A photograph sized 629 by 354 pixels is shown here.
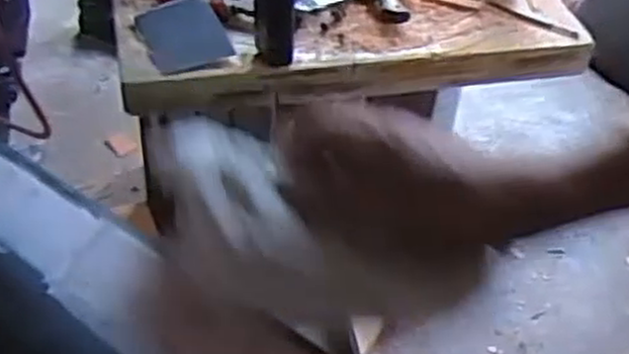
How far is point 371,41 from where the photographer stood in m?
0.96

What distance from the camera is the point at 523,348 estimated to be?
126.2 centimetres

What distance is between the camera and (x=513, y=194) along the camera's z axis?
324 mm

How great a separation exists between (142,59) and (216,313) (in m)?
0.59

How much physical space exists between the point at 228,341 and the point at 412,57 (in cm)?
65.7

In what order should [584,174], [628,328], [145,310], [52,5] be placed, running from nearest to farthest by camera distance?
[584,174] < [145,310] < [628,328] < [52,5]

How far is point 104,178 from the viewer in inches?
57.40

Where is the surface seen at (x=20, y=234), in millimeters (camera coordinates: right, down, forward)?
(-141, 28, 379)

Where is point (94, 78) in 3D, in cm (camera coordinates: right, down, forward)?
(-48.9, -21.9, 175.5)

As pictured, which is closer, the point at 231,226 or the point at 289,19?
the point at 231,226

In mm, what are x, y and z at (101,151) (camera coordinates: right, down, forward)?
(-437, -52, 1619)

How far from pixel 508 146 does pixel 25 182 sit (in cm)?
139.3

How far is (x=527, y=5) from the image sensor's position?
3.493 ft

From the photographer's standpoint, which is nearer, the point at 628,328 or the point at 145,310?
the point at 145,310

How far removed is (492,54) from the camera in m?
0.98

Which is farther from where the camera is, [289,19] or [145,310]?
[289,19]

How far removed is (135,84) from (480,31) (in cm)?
44.5

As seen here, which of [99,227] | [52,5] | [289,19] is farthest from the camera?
[52,5]

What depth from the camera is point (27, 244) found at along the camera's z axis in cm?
37.5

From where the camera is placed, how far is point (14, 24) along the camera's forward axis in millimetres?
1377

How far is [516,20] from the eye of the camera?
3.374 feet

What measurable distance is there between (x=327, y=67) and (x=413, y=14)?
0.542ft

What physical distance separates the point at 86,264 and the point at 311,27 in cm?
64.4
